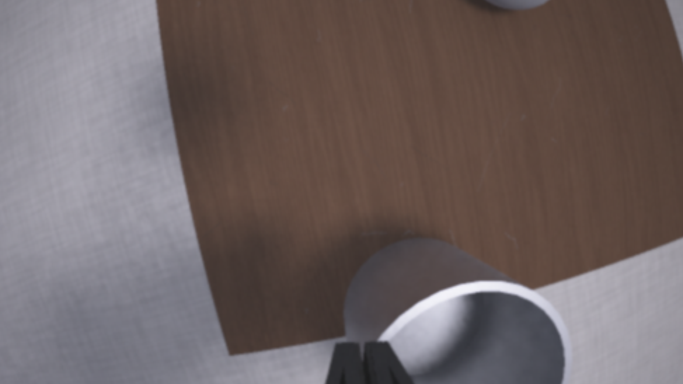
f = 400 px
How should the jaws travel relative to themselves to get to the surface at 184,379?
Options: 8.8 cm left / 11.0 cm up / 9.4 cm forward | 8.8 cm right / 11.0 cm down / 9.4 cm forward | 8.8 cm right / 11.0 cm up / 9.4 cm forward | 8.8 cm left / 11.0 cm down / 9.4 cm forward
8.8 cm left / 11.0 cm down / 9.4 cm forward
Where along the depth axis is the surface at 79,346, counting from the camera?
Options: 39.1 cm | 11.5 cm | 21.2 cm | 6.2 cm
21.2 cm
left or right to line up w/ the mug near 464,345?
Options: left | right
right
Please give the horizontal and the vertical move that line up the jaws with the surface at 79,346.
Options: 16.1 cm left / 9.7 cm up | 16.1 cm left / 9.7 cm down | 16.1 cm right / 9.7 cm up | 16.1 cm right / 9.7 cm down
16.1 cm left / 9.7 cm down
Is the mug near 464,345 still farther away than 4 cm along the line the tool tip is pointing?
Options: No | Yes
Yes
